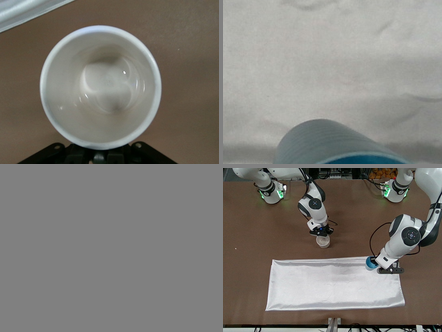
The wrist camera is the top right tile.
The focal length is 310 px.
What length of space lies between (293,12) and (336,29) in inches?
2.08

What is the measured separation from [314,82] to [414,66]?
12.0 centimetres

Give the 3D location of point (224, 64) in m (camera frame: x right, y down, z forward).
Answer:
(-0.120, -0.020, 0.333)

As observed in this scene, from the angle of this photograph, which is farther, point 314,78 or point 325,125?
point 314,78

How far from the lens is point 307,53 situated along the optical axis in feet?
1.156

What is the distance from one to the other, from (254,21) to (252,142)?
5.35 inches

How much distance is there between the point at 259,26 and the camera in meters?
0.338

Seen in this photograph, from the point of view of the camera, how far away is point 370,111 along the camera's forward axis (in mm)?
372

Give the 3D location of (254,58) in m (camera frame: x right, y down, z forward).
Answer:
(-0.087, -0.026, 0.340)

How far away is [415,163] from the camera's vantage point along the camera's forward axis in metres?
0.385

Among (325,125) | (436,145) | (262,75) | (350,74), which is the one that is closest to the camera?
(325,125)

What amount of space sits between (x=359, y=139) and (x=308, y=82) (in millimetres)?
203

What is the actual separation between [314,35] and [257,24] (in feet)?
0.213

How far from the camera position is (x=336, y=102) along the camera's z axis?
0.363 meters

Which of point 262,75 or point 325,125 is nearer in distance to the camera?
point 325,125

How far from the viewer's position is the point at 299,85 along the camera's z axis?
353 millimetres

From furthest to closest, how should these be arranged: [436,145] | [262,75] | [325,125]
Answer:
[436,145] → [262,75] → [325,125]

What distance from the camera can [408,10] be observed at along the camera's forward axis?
1.226 feet

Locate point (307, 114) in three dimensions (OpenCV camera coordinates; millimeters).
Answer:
(-29, 37, 357)

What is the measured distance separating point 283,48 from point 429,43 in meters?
0.171

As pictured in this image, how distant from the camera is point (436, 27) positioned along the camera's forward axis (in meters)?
0.382

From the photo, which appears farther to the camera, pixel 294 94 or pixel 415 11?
pixel 415 11

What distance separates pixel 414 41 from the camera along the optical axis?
0.378 metres
